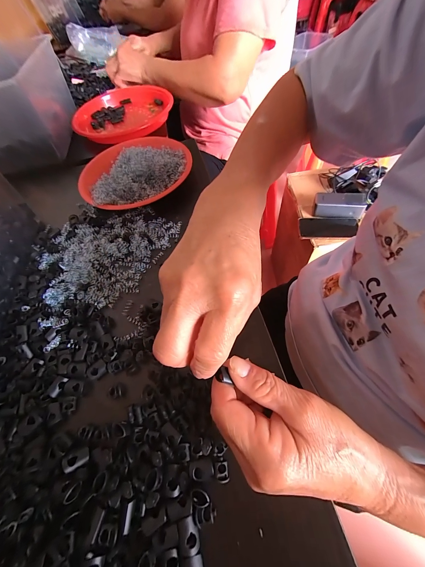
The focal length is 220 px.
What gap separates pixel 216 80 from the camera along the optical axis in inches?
19.88

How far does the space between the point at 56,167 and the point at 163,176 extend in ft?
0.958

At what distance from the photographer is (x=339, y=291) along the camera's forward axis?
28.0 cm

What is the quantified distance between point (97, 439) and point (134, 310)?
0.128 m

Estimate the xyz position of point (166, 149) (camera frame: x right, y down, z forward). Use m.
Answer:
(-0.085, -0.249, 0.396)

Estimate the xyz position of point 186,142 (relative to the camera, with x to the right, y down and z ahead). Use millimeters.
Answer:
(-54, -296, 447)

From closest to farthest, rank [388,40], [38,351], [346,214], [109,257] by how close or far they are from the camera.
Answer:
[388,40], [38,351], [109,257], [346,214]

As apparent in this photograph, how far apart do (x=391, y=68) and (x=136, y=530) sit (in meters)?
0.418

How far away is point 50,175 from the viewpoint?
46.7 cm

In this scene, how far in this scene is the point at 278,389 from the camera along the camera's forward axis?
153 mm

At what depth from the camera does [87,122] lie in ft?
1.757

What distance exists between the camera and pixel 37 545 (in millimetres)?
168

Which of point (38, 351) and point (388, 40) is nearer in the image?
point (388, 40)

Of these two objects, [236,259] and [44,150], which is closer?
[236,259]

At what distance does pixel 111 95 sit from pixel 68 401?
2.374 ft

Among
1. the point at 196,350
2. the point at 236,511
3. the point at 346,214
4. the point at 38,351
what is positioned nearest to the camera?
the point at 196,350

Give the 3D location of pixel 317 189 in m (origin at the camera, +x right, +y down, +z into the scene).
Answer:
(0.343, -0.307, 0.700)

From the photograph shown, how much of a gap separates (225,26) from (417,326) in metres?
0.686

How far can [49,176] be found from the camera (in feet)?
1.525

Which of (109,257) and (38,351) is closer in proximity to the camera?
(38,351)

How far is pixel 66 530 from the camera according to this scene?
0.564 ft

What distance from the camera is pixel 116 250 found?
0.312m

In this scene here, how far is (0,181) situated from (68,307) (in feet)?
0.741
